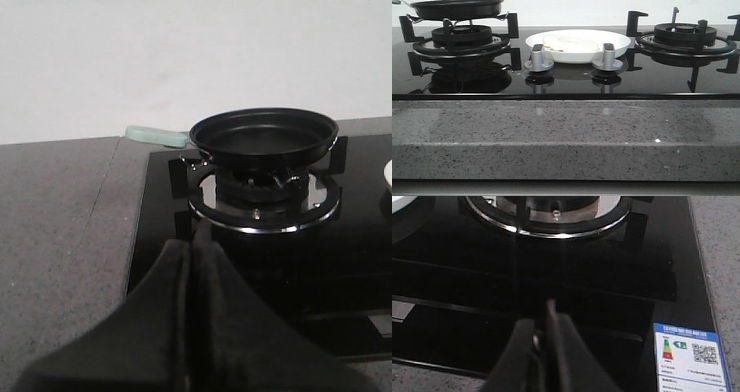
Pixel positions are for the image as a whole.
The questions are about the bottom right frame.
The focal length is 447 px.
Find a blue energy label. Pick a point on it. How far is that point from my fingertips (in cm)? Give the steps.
Where the fingertips would meet: at (547, 352), depth ≈ 11.7 cm
Blue energy label: at (691, 367), depth ≈ 30.3 cm
Forward = object depth − fingertip depth = 30.3 − 11.7 = 18.6 cm
Right of the fingertips ≈ 10.1 cm
Down from the fingertips ≈ 6.1 cm
Distance = √(forward² + right² + down²) = √(18.6² + 10.1² + 6.1²) = 22.0 cm
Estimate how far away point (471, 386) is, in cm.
28.8
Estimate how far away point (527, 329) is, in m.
0.104
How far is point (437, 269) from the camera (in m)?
0.367
